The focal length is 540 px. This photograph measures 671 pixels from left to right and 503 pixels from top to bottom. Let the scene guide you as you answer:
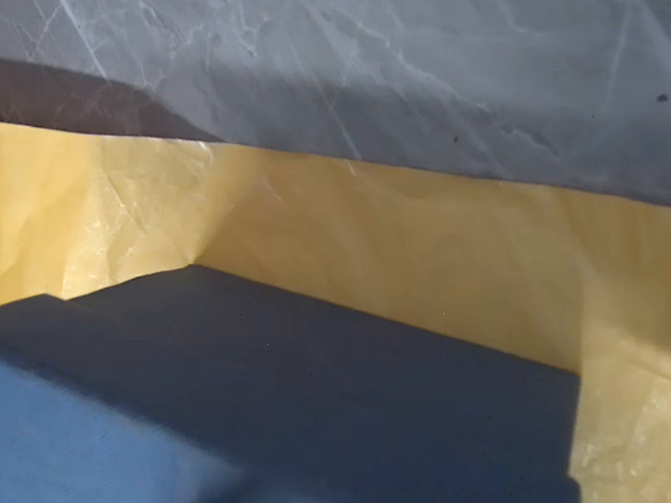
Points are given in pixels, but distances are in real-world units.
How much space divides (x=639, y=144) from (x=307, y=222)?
0.092 meters

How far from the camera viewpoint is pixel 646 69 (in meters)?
0.118

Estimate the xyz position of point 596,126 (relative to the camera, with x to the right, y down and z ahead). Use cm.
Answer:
(6.3, -2.8, 12.5)

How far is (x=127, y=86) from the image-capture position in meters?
0.190

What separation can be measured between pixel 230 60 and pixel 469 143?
78 millimetres

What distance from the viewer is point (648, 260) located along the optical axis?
0.123 meters

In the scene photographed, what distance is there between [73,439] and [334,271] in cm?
7.9

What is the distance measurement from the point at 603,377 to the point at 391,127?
0.083 metres

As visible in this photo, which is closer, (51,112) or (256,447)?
(256,447)

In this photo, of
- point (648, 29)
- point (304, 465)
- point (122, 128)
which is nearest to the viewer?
point (304, 465)

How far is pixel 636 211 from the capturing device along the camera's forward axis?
0.123 metres

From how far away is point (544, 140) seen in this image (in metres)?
0.131

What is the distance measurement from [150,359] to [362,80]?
86 millimetres

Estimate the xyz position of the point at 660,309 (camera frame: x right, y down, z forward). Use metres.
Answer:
(0.079, 0.013, 0.123)

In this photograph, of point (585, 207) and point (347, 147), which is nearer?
point (585, 207)

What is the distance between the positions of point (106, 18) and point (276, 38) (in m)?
0.067

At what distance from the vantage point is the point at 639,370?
127 millimetres

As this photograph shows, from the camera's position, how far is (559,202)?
0.131m

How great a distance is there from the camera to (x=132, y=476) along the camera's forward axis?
0.339 ft

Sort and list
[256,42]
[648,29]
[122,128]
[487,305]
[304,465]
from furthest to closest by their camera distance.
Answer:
[122,128]
[256,42]
[487,305]
[648,29]
[304,465]

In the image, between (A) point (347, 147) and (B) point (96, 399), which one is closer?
(B) point (96, 399)

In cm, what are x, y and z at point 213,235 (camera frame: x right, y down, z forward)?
(-3.9, -0.5, 18.3)

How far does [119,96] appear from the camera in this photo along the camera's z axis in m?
0.193
